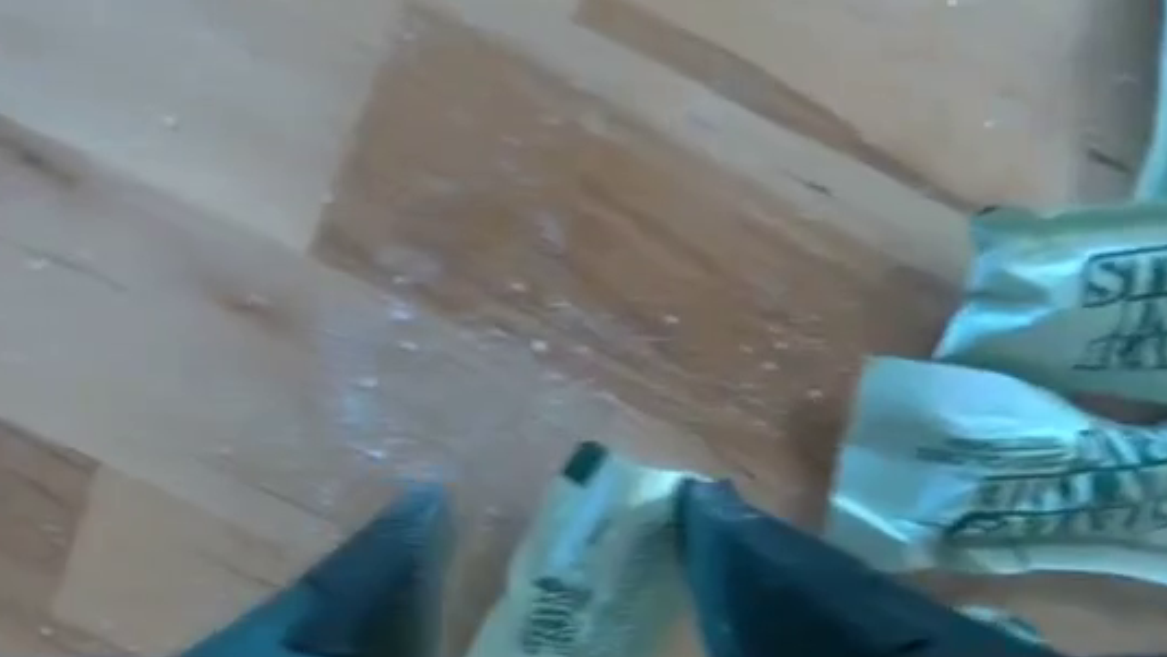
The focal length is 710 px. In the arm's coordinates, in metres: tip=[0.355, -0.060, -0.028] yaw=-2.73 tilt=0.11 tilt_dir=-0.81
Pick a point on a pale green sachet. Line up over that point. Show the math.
Pale green sachet: pixel (991, 483)
Where the gripper would land: (574, 508)
Error right in the image ≈ 0.046 m
Error up in the image ≈ 0.015 m
Image right, in the arm's axes = (cos(yaw), sin(yaw)) = (cos(-2.73), sin(-2.73)) = (-0.916, -0.400)
Image up, in the arm's axes = (-sin(yaw), cos(yaw)) = (0.400, -0.916)
Move = error right · image right + error up · image up = 0.046 · (-0.916, -0.400) + 0.015 · (0.400, -0.916) = (-0.036, -0.032) m
Target = tip + move = (0.355, -0.060) + (-0.036, -0.032) = (0.319, -0.092) m
Distance to move = √((-0.036)² + (-0.032)²) = 0.048 m
Lined up before moving (within 0.02 m)? 0.048 ≥ 0.02, so no
